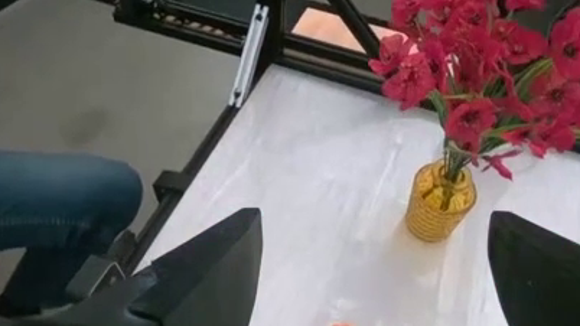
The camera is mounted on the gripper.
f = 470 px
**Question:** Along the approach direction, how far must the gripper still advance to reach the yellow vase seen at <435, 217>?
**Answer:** The forward distance from the fingertips along the tool axis to the yellow vase seen at <435, 217> is 14.6 inches.

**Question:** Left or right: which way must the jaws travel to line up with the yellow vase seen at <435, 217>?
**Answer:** With respect to the fingers, the yellow vase seen at <435, 217> is located on the right.

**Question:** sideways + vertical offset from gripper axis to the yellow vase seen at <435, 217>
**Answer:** To center the yellow vase seen at <435, 217> on the tool axis, the gripper moves 4.0 inches to the right and 8.1 inches down.

